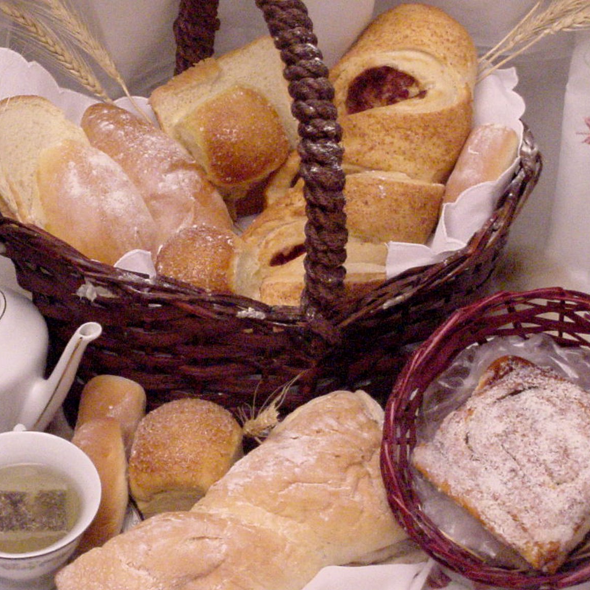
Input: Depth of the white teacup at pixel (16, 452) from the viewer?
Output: 0.733 m.
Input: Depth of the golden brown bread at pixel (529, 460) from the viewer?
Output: 0.702 m.
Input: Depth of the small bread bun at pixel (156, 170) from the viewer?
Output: 0.850 m.
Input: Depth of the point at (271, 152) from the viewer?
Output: 0.875 m.
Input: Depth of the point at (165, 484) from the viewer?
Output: 0.750 m.
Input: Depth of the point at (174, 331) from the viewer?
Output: 0.764 m.
